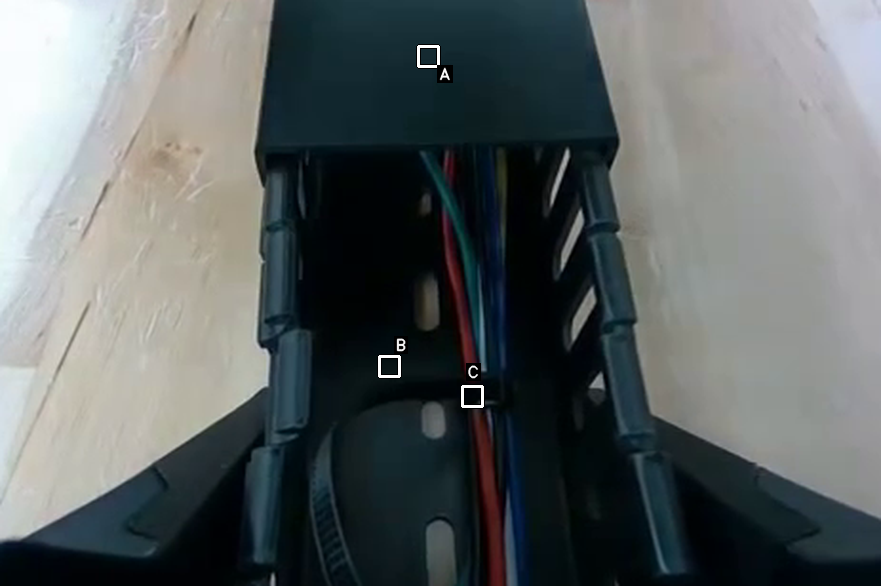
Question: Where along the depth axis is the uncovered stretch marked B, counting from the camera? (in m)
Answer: 0.12

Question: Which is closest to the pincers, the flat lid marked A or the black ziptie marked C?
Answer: black ziptie

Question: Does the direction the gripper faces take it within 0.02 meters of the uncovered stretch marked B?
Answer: yep

